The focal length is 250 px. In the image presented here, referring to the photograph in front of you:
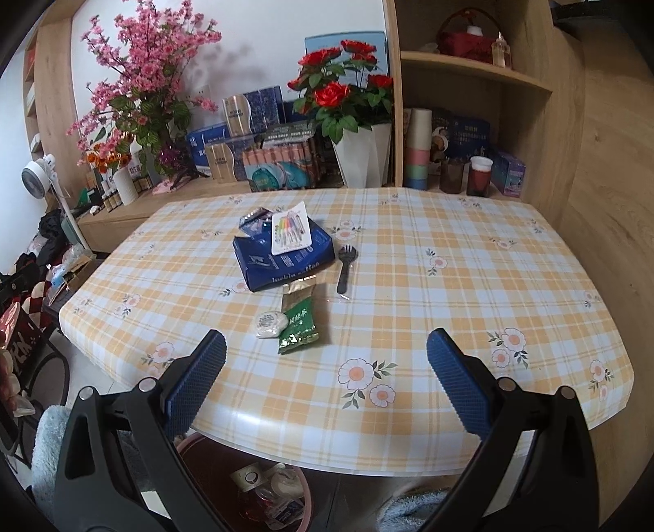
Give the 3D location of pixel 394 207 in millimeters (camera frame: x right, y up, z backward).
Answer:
(149, 123, -540)

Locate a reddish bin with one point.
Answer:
[254,491]

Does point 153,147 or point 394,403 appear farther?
point 153,147

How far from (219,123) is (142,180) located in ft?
2.006

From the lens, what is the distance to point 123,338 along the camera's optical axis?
1.000ft

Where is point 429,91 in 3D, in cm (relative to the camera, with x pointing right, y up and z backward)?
(35.6, 59.6, -68.1)

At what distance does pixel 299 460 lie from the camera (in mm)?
195

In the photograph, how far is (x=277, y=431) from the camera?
21.2cm

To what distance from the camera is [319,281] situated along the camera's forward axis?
0.379 meters

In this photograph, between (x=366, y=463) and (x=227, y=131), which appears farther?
(x=227, y=131)

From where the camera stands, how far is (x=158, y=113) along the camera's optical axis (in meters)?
0.769

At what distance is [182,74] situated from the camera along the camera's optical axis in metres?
0.777

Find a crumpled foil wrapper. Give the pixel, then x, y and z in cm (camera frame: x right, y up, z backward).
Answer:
[254, 221], at (-15.9, 8.8, -52.4)

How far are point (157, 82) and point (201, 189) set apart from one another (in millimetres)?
522

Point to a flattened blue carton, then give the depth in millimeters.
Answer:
(282, 256), 409 millimeters

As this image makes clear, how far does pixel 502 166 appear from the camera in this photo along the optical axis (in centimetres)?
60.5

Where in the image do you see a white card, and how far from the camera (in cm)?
(291,233), 42.9 cm

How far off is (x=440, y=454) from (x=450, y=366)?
18.0 cm

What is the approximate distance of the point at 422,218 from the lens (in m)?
0.495

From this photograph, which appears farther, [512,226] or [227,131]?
[227,131]

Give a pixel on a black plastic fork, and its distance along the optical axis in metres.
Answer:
[346, 268], 0.392 metres

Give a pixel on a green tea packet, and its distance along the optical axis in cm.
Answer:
[299,319], 29.6 cm

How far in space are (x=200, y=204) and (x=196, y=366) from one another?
727 millimetres
